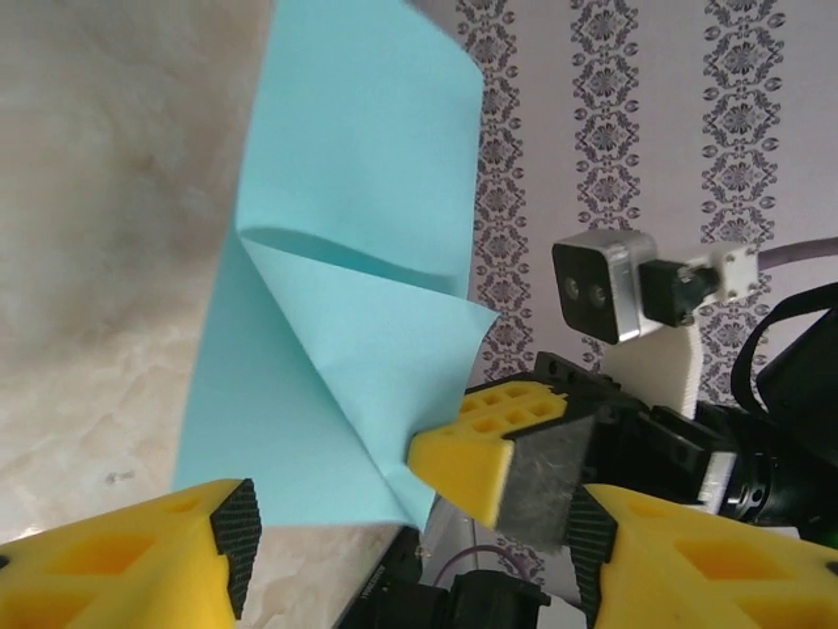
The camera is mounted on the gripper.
**Question:** With 130 millimeters more along my pointing direction, would I still be short of the paper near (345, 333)?
**Answer:** no

**Question:** The paper, left or right of the fingertips, and how much, in mm? Count right as positive.
**Answer:** -24

